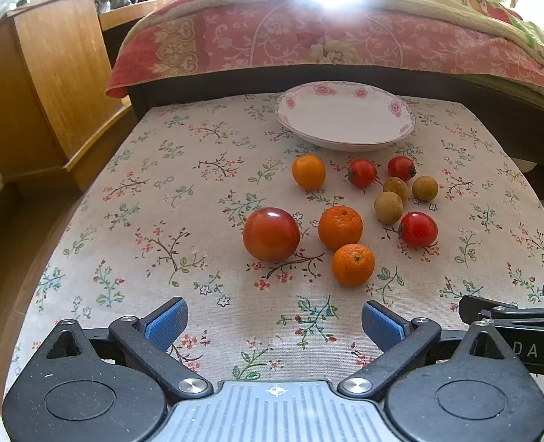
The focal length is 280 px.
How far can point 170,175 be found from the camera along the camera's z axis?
0.308 metres

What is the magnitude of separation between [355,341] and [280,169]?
19.3cm

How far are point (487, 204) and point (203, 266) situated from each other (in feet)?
0.978

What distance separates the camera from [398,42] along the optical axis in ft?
1.159

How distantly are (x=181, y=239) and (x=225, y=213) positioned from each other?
47mm

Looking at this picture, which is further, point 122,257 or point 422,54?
point 422,54

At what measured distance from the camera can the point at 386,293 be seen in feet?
0.636

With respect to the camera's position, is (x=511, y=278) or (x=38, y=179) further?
(x=38, y=179)

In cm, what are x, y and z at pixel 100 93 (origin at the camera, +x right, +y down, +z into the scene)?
(-56.2, -42.7, 72.4)

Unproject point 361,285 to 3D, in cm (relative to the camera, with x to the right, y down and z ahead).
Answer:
(6.8, 4.8, 20.1)

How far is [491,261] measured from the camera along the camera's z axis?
0.646 ft

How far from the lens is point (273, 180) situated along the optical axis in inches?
11.33

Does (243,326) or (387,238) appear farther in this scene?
(387,238)

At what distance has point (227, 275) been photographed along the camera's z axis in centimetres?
21.4

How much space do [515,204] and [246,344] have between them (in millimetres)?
328

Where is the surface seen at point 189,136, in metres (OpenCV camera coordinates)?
(-0.114, -0.119, 0.365)

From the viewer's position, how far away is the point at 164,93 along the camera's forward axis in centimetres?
43.8

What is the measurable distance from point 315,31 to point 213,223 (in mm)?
345

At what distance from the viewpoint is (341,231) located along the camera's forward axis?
20.6cm

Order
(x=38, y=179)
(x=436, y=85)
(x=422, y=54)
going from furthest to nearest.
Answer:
(x=38, y=179) > (x=436, y=85) > (x=422, y=54)

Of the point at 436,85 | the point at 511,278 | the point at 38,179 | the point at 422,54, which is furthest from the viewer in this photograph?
the point at 38,179

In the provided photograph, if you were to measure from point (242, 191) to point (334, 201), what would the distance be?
0.301ft

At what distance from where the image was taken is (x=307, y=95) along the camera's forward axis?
1.239 feet
